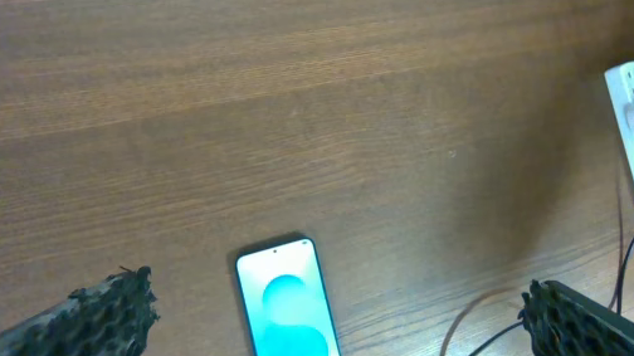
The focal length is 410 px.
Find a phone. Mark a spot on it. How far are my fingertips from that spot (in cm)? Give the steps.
Where the fingertips would meet: pixel (342, 299), depth ≈ 9.5 cm
Phone: pixel (293, 337), depth ≈ 37.1 cm
Forward = object depth - fingertip depth = 37.1 - 9.5 = 27.6 cm
Right of the fingertips ≈ -4.7 cm
Down from the fingertips ≈ 13.3 cm
Total distance = sqrt(forward^2 + right^2 + down^2) = sqrt(27.6^2 + (-4.7)^2 + 13.3^2) = 31.0 cm
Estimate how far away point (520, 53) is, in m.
0.512
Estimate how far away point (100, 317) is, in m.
0.078
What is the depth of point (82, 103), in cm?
35.6
